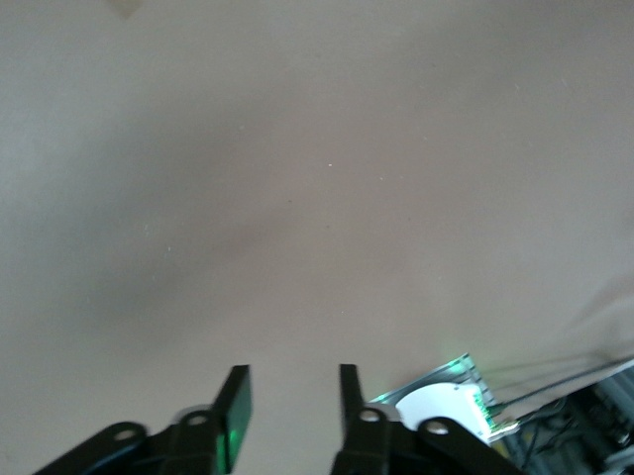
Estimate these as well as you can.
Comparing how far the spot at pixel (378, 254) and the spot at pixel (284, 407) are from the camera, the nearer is the spot at pixel (378, 254).
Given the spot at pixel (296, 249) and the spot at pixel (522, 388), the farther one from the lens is the spot at pixel (522, 388).
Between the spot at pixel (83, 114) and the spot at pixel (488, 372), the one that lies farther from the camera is the spot at pixel (488, 372).
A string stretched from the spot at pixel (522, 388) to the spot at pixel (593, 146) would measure 46.9 centimeters.
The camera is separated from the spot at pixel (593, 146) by 46.3 centimeters.
